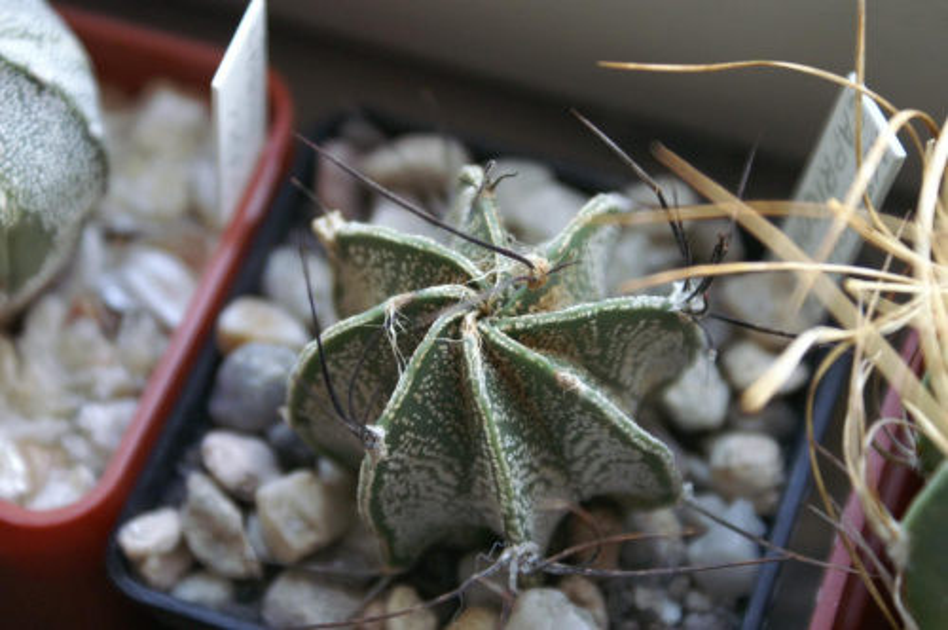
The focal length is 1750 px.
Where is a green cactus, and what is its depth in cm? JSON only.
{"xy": [486, 376], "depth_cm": 21.2}
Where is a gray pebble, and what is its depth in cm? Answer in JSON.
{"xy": [251, 388], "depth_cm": 25.6}
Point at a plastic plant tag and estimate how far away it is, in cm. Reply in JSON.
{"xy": [838, 181], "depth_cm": 24.5}
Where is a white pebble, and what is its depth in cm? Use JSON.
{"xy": [217, 530], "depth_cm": 24.7}
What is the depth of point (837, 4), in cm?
26.4
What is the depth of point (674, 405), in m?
0.260
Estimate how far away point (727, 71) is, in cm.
28.7
